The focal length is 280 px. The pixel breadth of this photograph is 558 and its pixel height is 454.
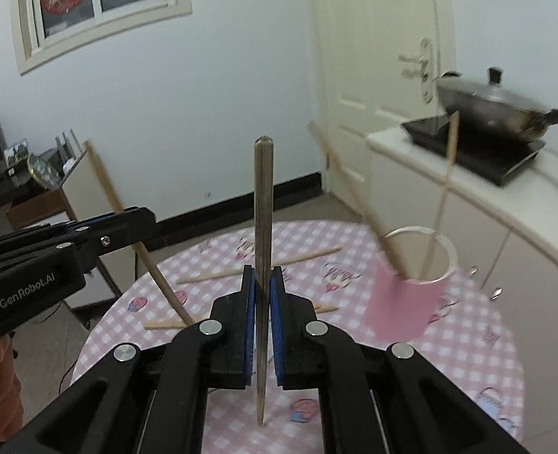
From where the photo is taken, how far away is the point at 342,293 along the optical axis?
13.96 inches

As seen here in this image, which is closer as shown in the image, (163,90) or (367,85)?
(367,85)

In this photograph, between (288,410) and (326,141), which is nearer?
(288,410)

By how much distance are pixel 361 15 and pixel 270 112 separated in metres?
0.80

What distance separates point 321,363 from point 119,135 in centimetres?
160.2

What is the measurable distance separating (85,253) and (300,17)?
173.6cm

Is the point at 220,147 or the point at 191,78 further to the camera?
the point at 220,147

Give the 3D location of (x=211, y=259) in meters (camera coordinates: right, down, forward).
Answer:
(-0.108, 0.053, 0.435)

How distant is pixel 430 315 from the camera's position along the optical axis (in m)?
0.26

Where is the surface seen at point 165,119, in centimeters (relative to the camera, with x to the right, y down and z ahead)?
(-62.2, -58.9, 135.7)

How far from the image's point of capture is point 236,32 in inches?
48.59

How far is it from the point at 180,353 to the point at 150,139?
1.57 meters

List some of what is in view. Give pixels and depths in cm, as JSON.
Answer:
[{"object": "darker chopstick", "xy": [263, 204], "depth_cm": 9.1}, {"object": "cup", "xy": [409, 298], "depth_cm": 23.3}]

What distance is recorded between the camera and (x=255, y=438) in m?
0.21

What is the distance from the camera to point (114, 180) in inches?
55.29

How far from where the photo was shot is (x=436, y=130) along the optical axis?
1.688 feet

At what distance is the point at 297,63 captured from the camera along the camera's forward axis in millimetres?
1452

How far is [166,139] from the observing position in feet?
4.65
